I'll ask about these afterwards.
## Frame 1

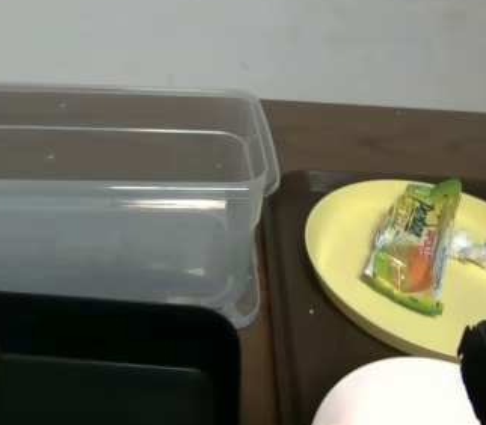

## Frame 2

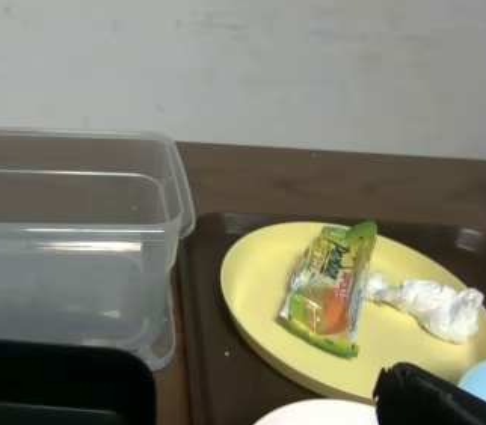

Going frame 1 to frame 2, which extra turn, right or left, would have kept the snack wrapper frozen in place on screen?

left

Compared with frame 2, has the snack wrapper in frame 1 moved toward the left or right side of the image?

right

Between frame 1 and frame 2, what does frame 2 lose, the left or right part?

left

